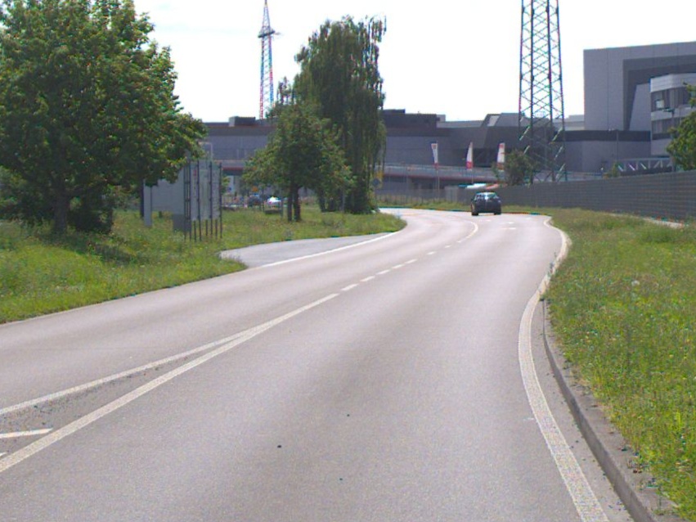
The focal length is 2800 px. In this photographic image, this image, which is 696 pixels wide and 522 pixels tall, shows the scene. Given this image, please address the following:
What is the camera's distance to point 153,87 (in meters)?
66.5

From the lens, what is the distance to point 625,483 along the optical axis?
14.6 m

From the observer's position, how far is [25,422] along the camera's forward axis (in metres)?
19.4

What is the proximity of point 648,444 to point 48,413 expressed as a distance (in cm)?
636

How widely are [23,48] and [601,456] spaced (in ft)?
174

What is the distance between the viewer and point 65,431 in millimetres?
18524

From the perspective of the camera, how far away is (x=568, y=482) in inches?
585

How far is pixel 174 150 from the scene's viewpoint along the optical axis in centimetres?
6637

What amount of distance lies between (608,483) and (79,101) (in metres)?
51.7

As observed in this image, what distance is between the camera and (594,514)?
13231mm

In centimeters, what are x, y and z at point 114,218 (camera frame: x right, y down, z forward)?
(-625, -113, 7491)

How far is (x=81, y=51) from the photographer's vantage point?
6617 centimetres

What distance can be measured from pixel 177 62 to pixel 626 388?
61517mm

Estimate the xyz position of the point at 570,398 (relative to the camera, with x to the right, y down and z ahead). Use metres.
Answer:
(1.62, 0.99, 20.37)

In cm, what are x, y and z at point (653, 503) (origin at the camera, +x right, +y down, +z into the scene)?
(142, 112, 1298)

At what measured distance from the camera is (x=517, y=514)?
13.3 meters

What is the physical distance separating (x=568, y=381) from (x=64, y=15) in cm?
4656
